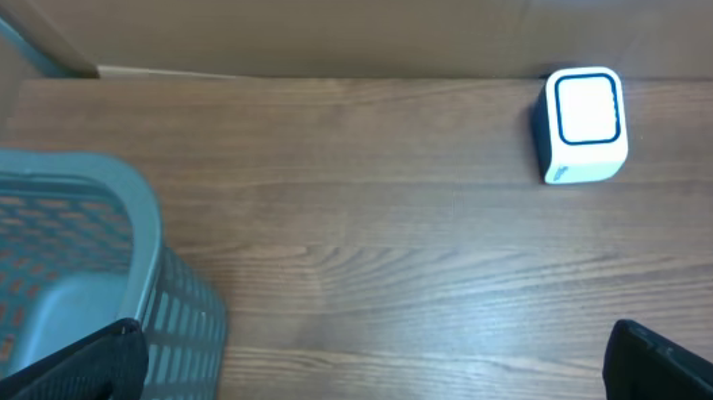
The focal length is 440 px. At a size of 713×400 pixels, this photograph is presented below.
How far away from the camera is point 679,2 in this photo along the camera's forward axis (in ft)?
1.580

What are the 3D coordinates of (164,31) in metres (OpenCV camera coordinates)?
(-0.276, -0.243, 0.629)

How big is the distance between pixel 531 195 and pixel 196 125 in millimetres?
472

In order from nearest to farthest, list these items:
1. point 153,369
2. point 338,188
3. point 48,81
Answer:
point 153,369
point 338,188
point 48,81

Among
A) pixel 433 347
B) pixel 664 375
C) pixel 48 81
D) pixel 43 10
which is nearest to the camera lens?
pixel 664 375

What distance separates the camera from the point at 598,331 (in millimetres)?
491

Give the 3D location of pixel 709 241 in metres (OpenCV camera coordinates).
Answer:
(0.427, 0.050, 0.517)

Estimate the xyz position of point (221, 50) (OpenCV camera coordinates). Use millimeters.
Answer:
(-200, -222, 649)

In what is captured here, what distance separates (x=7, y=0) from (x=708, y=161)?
98.6 centimetres

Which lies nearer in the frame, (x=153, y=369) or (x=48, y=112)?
(x=153, y=369)

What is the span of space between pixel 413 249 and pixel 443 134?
0.551ft

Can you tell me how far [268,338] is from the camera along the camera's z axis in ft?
1.699

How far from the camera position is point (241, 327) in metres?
0.525

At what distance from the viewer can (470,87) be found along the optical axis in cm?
62.4

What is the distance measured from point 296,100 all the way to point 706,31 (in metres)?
0.534

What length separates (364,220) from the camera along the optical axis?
0.562 metres

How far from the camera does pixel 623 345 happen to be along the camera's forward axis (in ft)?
0.265

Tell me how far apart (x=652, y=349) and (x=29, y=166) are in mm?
360

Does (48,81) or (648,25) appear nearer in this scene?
(648,25)

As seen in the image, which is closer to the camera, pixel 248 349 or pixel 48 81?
pixel 248 349

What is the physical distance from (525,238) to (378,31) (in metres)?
0.326

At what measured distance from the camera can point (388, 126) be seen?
0.611 m

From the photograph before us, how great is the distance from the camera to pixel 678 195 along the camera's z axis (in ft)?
1.774
